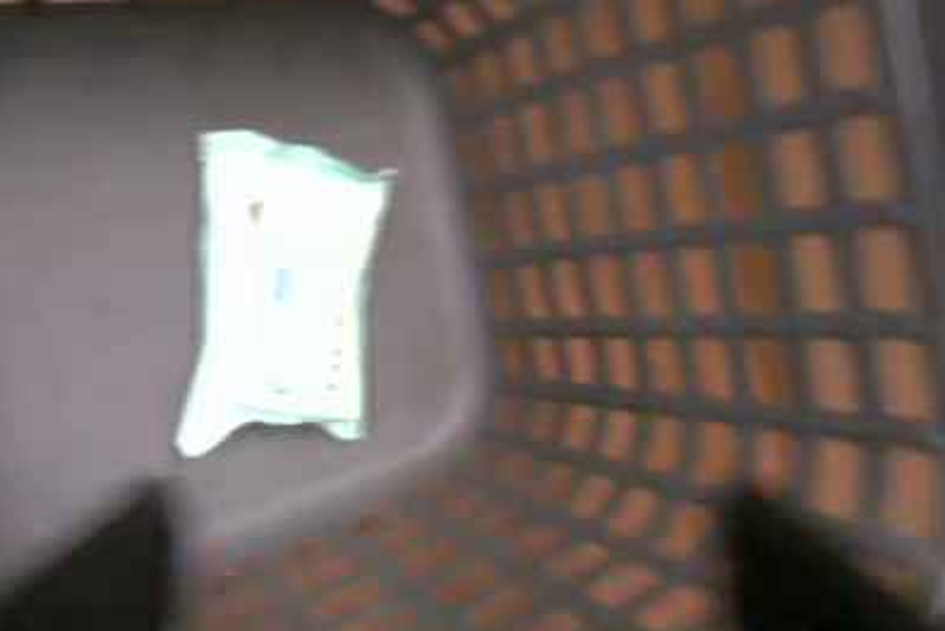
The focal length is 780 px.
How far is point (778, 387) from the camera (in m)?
0.271
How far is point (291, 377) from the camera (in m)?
0.342
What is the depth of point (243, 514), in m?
0.324
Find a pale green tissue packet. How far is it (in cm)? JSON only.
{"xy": [293, 205], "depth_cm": 34.8}
